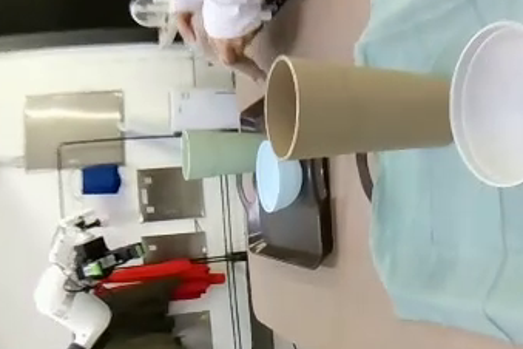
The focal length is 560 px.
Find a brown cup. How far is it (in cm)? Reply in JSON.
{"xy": [326, 110], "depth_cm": 42.4}
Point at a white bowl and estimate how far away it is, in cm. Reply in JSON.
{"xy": [519, 102], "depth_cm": 39.6}
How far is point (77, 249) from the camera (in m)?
1.112
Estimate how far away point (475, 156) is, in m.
0.401
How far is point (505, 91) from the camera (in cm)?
39.9
